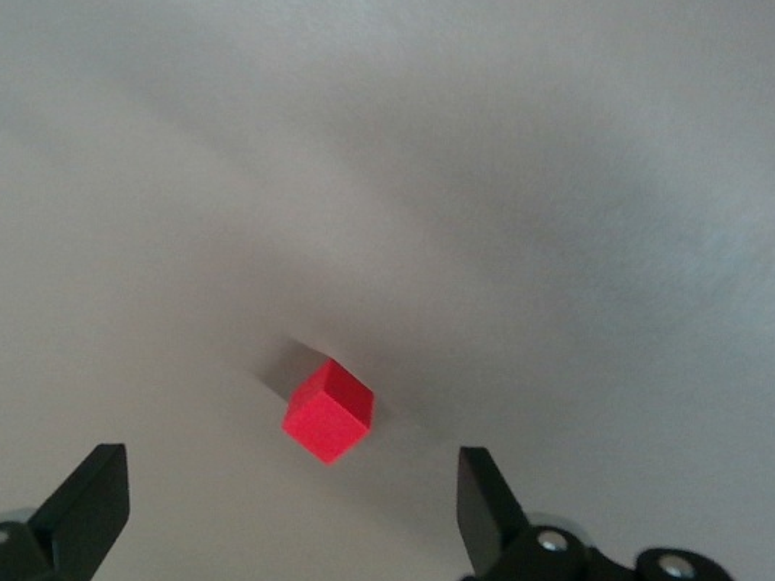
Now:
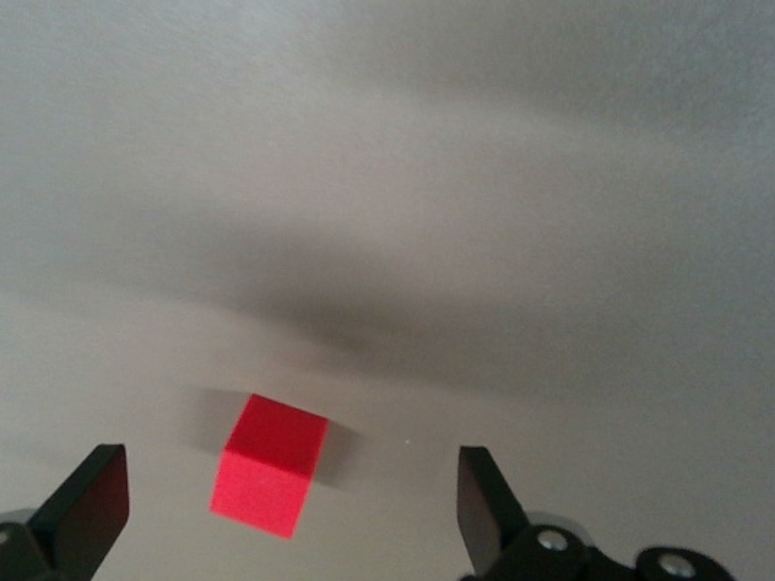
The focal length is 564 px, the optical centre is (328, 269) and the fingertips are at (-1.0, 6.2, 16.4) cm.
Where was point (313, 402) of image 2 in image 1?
[367, 377]
